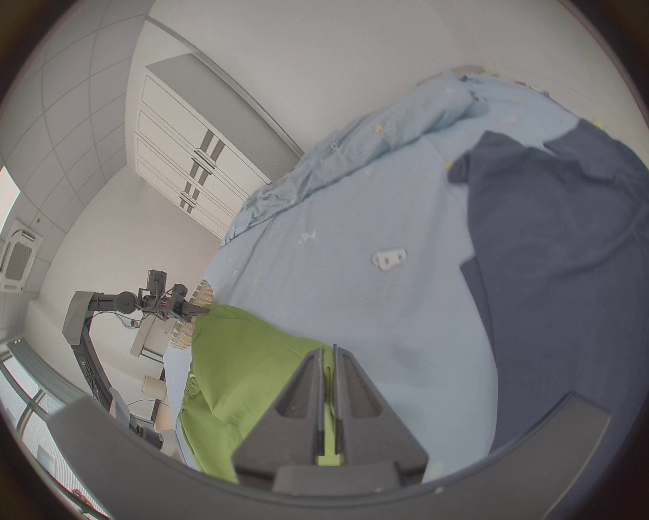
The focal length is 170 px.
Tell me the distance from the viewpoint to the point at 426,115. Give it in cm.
31.5

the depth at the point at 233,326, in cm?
31.7

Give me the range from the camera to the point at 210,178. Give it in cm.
136.8

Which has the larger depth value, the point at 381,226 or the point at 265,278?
point at 265,278

